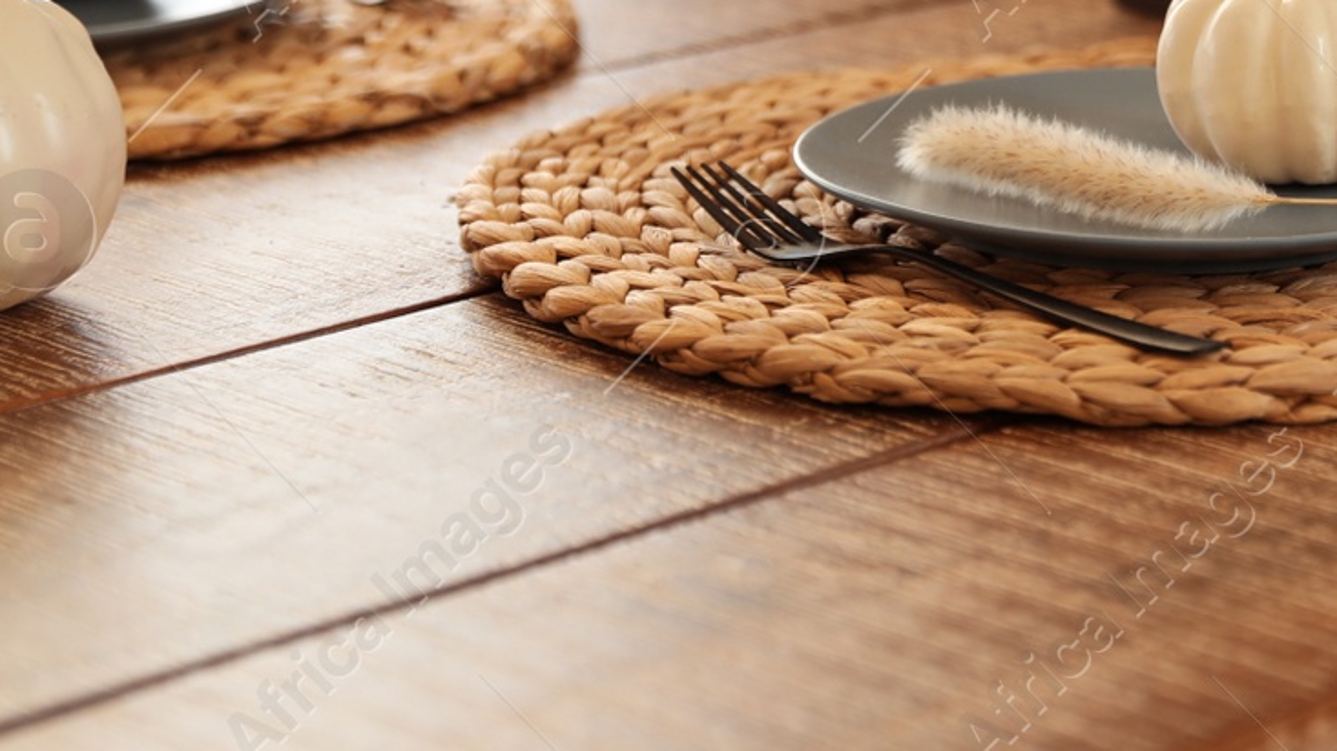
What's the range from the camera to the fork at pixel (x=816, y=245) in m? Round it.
1.4 meters
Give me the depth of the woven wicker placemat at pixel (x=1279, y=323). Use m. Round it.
1.3 meters
